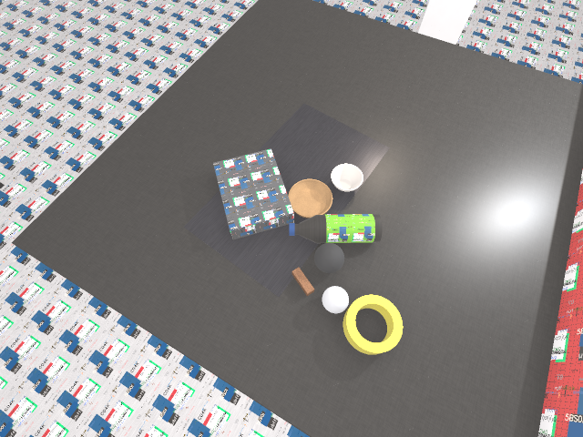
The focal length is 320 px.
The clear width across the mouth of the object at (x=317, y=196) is 0.106 m.
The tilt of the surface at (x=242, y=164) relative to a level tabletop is 0°.
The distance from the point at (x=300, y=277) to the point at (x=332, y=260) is 0.082 m.
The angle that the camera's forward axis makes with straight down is 27°.
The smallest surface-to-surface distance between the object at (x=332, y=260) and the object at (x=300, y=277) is 0.033 m.
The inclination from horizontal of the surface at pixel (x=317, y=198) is 0°.
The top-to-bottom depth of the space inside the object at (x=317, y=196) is 0.019 m.
